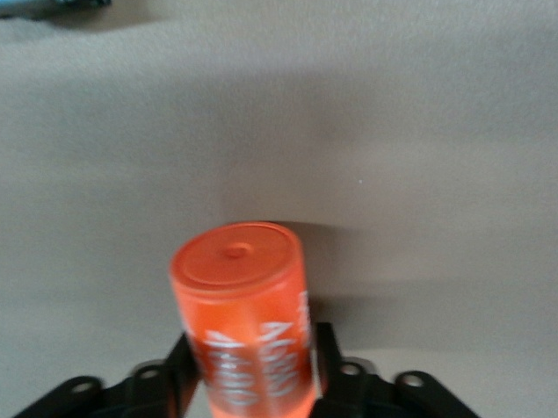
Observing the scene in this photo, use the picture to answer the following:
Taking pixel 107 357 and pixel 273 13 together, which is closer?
pixel 273 13

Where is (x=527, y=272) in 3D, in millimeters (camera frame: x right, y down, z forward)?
(98, 25, 132)

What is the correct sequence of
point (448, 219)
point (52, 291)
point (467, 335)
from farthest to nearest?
1. point (52, 291)
2. point (467, 335)
3. point (448, 219)

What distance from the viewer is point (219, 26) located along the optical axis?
4.31 inches

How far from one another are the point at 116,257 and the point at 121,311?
0.032 m

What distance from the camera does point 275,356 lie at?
114mm

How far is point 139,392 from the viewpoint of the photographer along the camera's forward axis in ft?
0.336

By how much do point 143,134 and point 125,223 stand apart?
0.042 metres

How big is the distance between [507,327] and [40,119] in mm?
209

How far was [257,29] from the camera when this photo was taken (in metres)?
0.108

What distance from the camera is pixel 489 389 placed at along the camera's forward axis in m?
0.161

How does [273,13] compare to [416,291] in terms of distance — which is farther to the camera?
[416,291]

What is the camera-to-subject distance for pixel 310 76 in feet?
0.369

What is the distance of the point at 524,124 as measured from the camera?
110 mm

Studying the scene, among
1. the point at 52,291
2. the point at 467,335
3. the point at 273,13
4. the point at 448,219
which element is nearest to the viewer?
the point at 273,13

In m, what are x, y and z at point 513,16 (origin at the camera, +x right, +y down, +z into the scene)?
(0.068, -0.056, 0.098)

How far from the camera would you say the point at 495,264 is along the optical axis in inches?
5.23

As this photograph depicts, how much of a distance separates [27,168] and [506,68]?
7.11 inches

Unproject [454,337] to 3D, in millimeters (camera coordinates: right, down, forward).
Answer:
(79, 58, 150)

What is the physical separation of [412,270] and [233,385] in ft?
0.269

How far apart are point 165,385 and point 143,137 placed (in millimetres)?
88

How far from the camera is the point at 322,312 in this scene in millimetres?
154

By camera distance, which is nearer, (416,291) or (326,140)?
(326,140)
